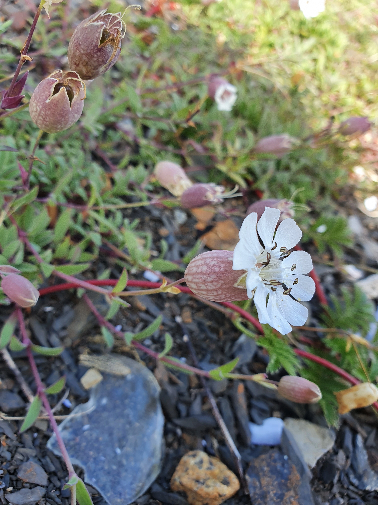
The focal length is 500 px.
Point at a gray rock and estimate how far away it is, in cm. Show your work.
Position in the image: (310, 439)
Edge pixels: (287, 417), (325, 452)
Size in pixels = sqrt((325 - 287)^2 + (452 - 417)^2) = 52 px
Real size ≈ 1.5 cm
Distance from the camera = focal length * real size / size in pixels = 500 * 1.5 / 52 = 14.4 cm
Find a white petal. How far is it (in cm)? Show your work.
Position in the image: (247, 244)
Edge pixels: (242, 269), (253, 212)
Size in pixels = sqrt((253 - 242)^2 + (269 - 212)^2) = 58 px
Real size ≈ 1.1 cm
Distance from the camera = focal length * real size / size in pixels = 500 * 1.1 / 58 = 9.5 cm
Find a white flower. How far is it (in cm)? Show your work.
Position in the image: (274, 269)
Edge pixels: (254, 212), (291, 330)
Size in pixels = sqrt((291 - 254)^2 + (330 - 212)^2) = 124 px
Real size ≈ 2.6 cm
Distance from the camera = focal length * real size / size in pixels = 500 * 2.6 / 124 = 10.5 cm
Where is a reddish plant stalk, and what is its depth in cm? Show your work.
Position in the image: (43, 394)
Edge pixels: (16, 309), (70, 478)
Size in pixels = sqrt((70 - 16)^2 + (478 - 309)^2) = 177 px
Real size ≈ 4.5 cm
Distance from the camera = focal length * real size / size in pixels = 500 * 4.5 / 177 = 12.7 cm
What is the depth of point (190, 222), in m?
0.19
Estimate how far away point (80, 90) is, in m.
0.10
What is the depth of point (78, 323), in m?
0.15
